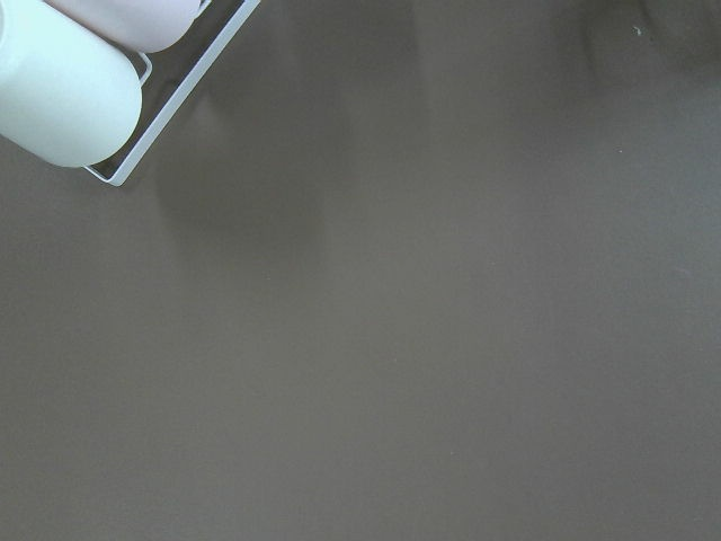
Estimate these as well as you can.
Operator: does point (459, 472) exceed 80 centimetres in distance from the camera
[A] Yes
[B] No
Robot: B
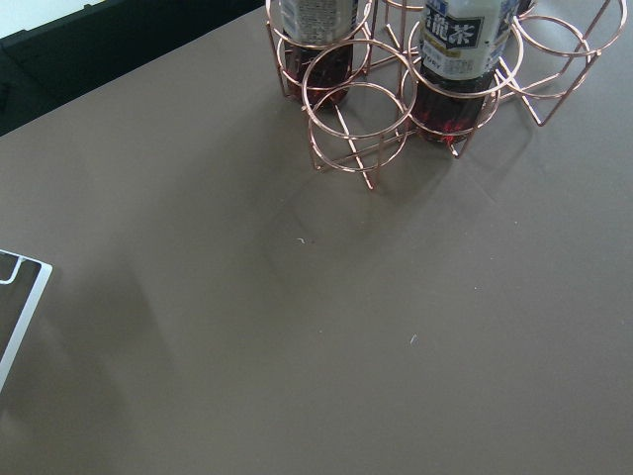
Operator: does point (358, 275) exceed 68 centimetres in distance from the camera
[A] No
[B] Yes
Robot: A
